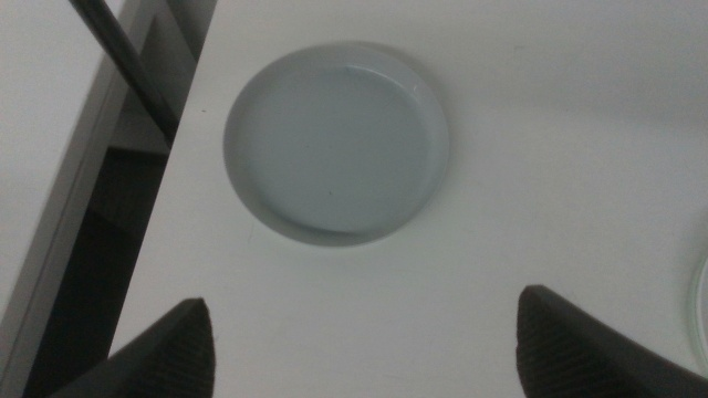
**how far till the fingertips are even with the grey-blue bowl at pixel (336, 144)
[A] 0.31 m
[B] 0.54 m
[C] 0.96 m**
A

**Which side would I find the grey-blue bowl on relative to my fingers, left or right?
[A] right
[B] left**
B

